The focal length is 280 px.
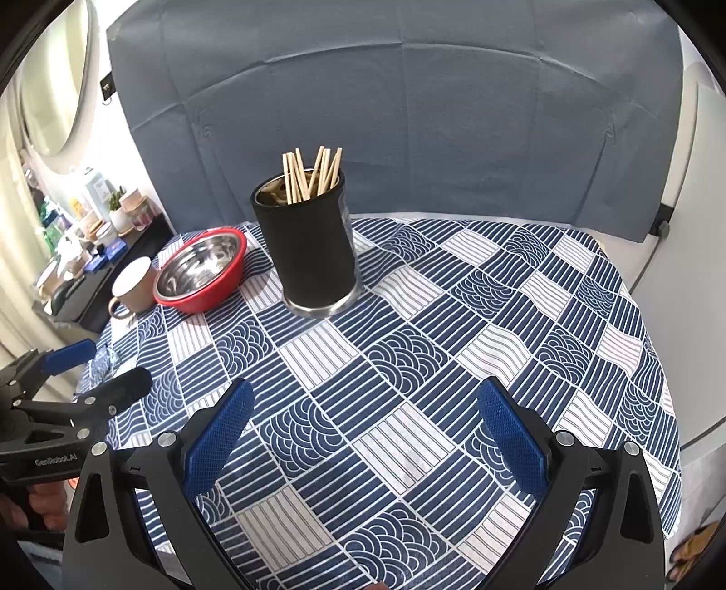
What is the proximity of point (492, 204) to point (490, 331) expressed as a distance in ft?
0.853

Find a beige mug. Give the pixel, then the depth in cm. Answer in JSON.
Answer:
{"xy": [132, 286], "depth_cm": 36.2}

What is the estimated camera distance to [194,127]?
1.240 ft

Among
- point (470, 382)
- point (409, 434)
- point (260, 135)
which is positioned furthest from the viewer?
point (260, 135)

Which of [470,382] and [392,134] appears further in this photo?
[392,134]

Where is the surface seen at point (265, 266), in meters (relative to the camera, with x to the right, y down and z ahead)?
(-0.160, -0.061, 0.446)

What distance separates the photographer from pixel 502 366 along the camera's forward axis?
282 mm

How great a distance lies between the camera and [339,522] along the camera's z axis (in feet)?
0.644

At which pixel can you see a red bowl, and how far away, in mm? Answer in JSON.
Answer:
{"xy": [202, 270], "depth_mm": 426}

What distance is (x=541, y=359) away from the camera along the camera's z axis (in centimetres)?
28.1

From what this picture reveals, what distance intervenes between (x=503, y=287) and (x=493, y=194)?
18.4cm

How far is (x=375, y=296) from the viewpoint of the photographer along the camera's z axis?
14.68 inches

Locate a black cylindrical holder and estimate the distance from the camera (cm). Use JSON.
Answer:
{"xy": [313, 254], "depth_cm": 29.8}

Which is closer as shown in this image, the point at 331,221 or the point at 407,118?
the point at 331,221

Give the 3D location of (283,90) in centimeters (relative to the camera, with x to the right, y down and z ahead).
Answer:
(-12.2, -33.1, 33.1)

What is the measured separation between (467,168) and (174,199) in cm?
62.1

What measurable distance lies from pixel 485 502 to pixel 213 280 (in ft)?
1.344

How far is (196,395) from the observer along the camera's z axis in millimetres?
295

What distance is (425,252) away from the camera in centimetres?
42.8

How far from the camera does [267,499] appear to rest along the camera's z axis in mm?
213
